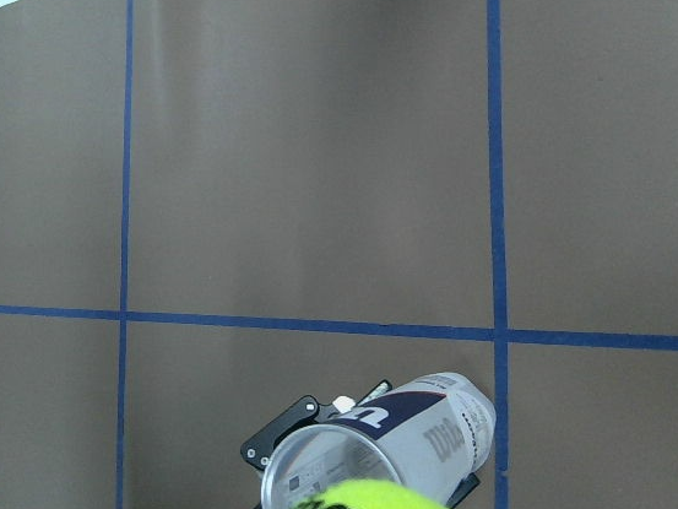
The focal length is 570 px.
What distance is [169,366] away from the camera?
22.74 inches

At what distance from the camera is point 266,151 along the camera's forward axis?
0.538 m

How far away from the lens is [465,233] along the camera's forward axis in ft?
1.476

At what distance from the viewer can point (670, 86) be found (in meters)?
0.394

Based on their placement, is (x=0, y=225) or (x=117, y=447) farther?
(x=0, y=225)

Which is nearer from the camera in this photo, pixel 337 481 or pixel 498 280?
pixel 337 481

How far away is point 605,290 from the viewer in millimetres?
404

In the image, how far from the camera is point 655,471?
0.384m

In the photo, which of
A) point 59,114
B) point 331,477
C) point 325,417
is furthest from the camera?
point 59,114

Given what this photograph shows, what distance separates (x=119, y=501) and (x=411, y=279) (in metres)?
0.408

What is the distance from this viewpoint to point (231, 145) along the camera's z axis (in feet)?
1.827

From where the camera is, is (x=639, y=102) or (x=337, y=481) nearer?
(x=337, y=481)

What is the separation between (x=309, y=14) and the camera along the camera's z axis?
0.524 meters

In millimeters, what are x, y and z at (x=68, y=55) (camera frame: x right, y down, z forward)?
(-325, -239, 671)

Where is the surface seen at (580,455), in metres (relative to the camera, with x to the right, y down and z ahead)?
(0.171, 0.143, 0.404)

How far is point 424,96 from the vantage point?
1.544 feet

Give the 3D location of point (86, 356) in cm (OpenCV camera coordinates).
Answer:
(-28.8, 11.6, 63.3)

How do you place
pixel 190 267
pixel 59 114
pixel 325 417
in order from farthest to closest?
pixel 59 114, pixel 190 267, pixel 325 417

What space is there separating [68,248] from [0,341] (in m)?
0.169

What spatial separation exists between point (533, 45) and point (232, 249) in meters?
0.315

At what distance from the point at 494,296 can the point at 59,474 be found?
1.763 feet

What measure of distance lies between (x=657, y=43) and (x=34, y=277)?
0.678 m

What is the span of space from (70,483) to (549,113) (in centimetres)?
62.7
